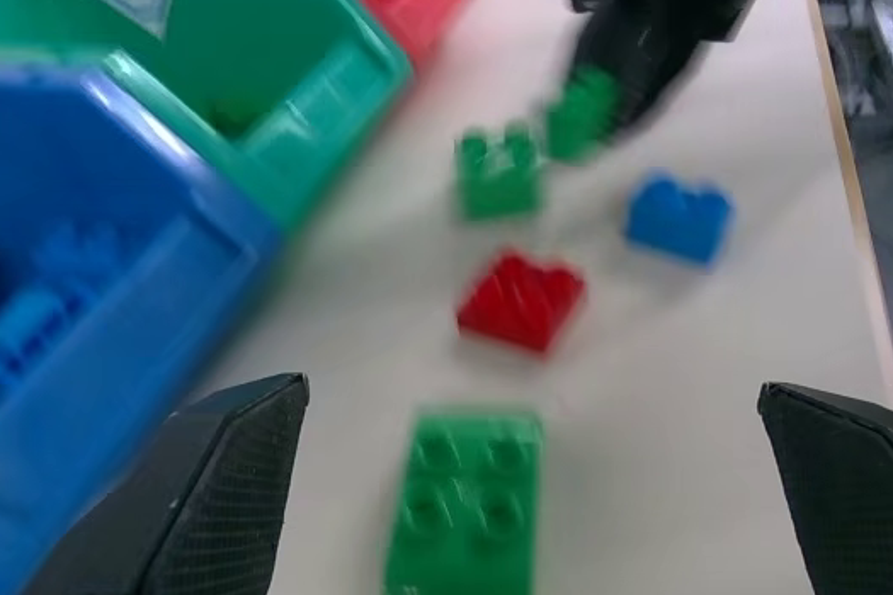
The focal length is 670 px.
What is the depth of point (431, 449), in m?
0.167
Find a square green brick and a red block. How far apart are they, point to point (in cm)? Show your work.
Square green brick: pixel (460, 561), depth: about 14.7 cm
Red block: pixel (519, 305), depth: about 20.5 cm
Offset across the image: about 6.3 cm
Depth offset = 20.5 - 14.7 = 5.8 cm
Straight-line distance = sqrt(offset across the image^2 + depth offset^2) = sqrt(6.3^2 + 5.8^2) = 8.6 cm
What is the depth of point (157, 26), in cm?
30.4
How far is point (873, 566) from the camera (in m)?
0.073
